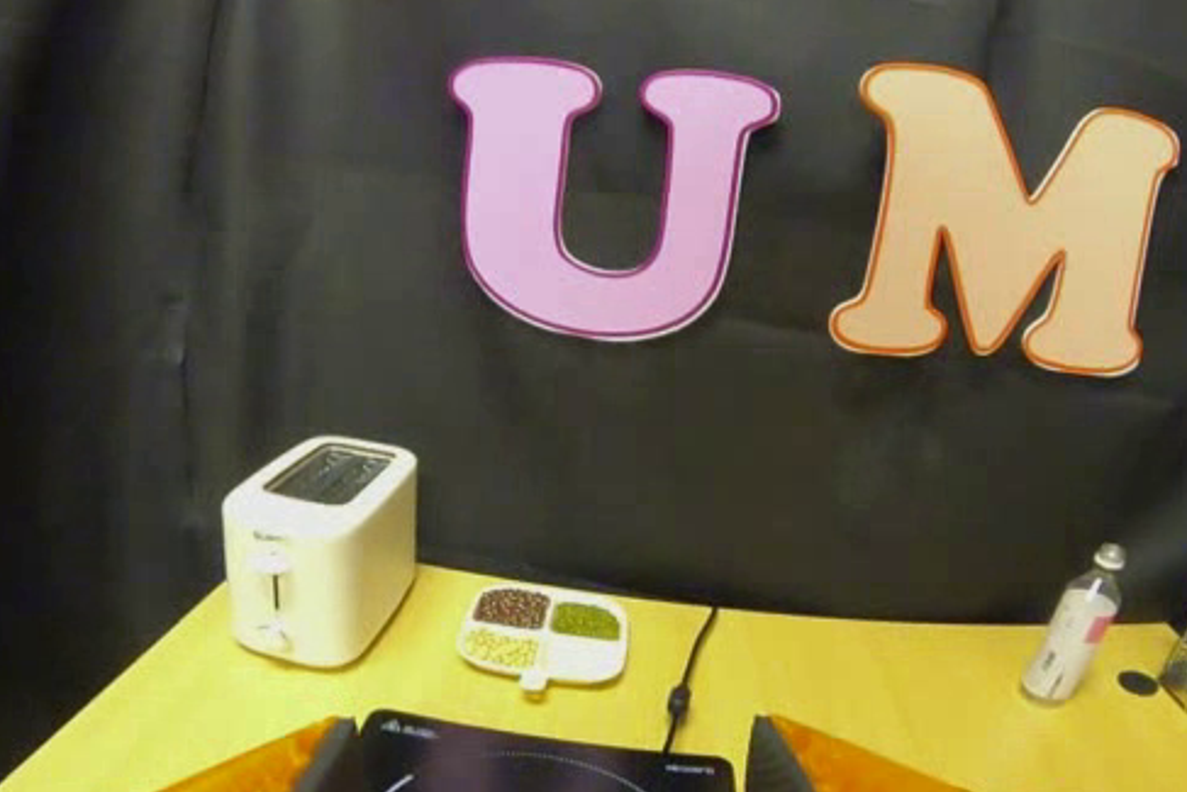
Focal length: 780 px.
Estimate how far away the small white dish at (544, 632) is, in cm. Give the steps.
Physical span ≈ 15.7 cm
Opposite edges: (460, 630), (627, 651)
Apparent span = √((627 - 460)² + (651 - 630)²) = 168 px
Distance from the camera = focal length × physical span / apparent span = 780 × 15.7 / 168 = 72.9 cm
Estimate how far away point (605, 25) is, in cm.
65.3
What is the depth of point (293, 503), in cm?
61.8
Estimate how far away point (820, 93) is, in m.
0.630
